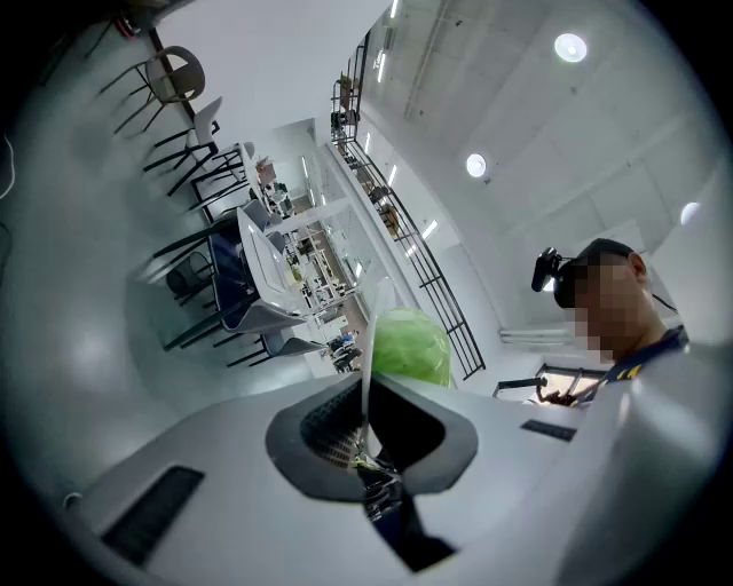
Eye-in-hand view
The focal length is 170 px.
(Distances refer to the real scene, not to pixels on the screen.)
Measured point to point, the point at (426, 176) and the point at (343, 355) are 634.2 centimetres apart.
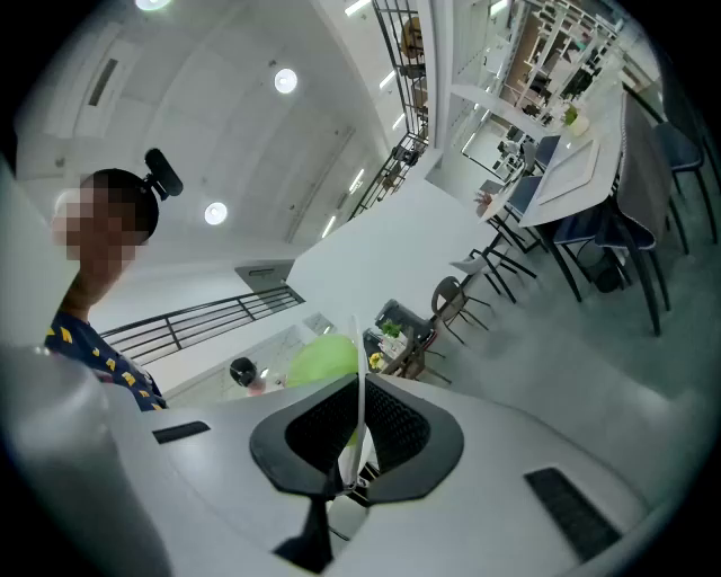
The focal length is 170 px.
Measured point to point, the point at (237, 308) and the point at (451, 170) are 751.8 centimetres apart.
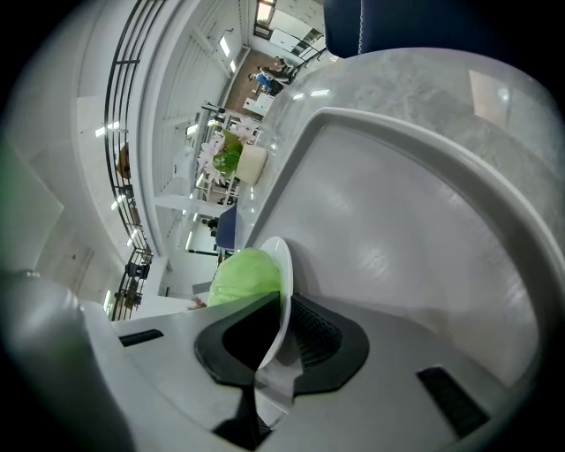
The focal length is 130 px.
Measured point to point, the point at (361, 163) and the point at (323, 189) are 4.3 centimetres apart.
